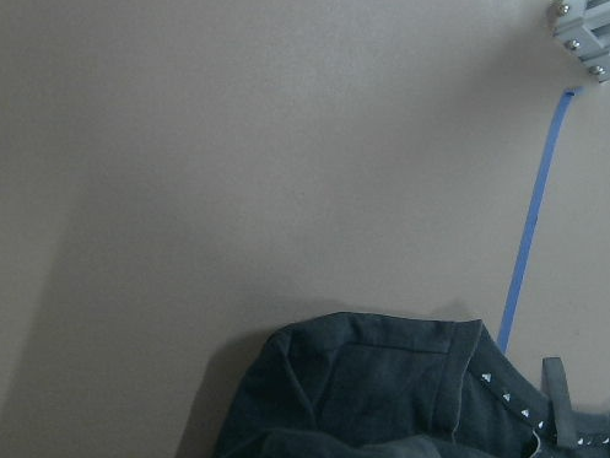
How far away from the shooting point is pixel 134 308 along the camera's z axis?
0.242 m

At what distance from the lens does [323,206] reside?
0.297 m

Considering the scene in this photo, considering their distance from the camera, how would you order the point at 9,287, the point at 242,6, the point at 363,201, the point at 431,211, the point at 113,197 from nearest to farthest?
1. the point at 9,287
2. the point at 113,197
3. the point at 242,6
4. the point at 363,201
5. the point at 431,211

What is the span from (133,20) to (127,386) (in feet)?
0.517

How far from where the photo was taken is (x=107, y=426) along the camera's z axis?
23.3 cm

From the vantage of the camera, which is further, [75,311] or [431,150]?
[431,150]

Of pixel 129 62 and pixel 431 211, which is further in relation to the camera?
pixel 431 211

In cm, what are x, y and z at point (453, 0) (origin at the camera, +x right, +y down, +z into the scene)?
(9.4, -14.5, 35.8)

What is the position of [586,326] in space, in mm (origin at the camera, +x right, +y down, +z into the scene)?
(200, 69, 409)

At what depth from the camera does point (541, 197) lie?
39.3cm

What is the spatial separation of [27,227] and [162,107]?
0.251 feet

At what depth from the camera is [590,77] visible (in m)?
0.430

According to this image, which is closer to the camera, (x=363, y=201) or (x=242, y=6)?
(x=242, y=6)

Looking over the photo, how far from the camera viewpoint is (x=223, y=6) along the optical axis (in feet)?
0.895

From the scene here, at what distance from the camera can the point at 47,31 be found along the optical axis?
0.754 ft

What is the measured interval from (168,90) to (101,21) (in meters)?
0.040

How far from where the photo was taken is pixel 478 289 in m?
0.353

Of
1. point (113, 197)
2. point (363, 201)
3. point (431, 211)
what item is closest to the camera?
point (113, 197)

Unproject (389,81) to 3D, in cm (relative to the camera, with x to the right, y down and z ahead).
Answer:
(4.9, -8.5, 32.6)

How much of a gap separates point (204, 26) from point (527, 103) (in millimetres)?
235

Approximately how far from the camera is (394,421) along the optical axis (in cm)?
30.6

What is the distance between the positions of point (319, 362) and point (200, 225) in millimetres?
89

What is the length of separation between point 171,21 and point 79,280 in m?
0.123
